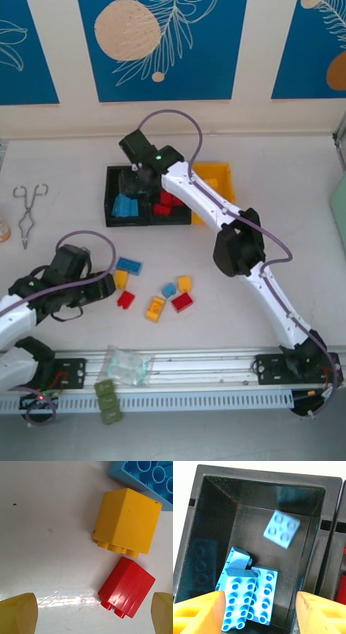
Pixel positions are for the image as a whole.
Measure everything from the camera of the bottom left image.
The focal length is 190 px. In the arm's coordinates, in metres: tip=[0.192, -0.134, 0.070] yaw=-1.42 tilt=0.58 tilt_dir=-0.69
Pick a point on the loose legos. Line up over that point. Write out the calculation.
Loose legos: at (129, 521)
Spot straight below the gripper: (60, 572)
Gap right in the picture: about 0.039 m
Gap up in the picture: about 0.038 m
Picture right, in the arm's axes = (cos(yaw), sin(yaw)) = (cos(-1.42), sin(-1.42)) = (0.150, -0.989)
Picture up, in the arm's axes = (-sin(yaw), cos(yaw)) = (0.989, 0.150)
Move = gap right * picture right + gap up * picture up = 0.039 * (0.150, -0.989) + 0.038 * (0.989, 0.150) = (0.043, -0.033) m
Target = tip + move = (0.192, -0.134) + (0.043, -0.033) = (0.235, -0.167) m
Length of the move = sqrt(0.043^2 + (-0.033)^2) = 0.054 m
Lined up before moving (within 0.02 m)? 0.054 >= 0.02, so no
